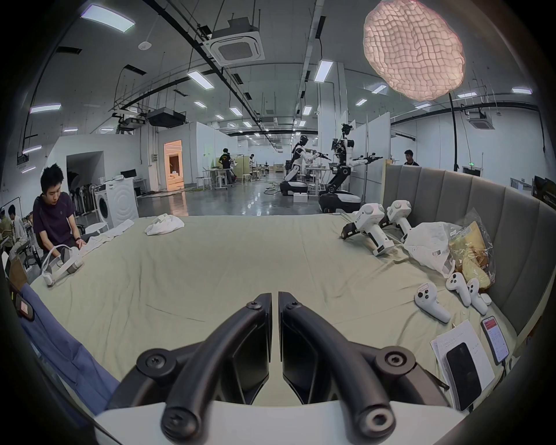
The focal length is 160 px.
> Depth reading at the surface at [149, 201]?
452 cm
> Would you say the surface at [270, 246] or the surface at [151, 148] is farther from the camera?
The surface at [151, 148]
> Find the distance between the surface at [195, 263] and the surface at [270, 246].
29 cm
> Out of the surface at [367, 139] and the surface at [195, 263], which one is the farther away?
The surface at [367, 139]
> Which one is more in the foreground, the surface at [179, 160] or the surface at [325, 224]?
The surface at [325, 224]
